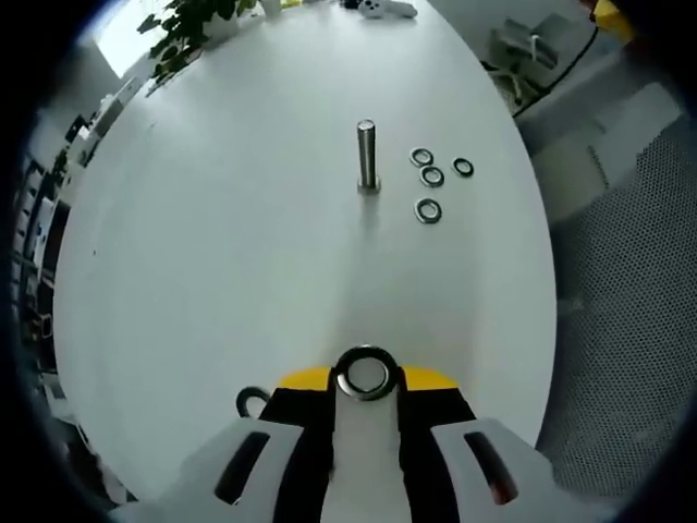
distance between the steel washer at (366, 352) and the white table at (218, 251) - 138 millimeters
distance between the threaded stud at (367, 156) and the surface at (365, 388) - 144 millimeters
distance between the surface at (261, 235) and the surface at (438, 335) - 143 millimeters
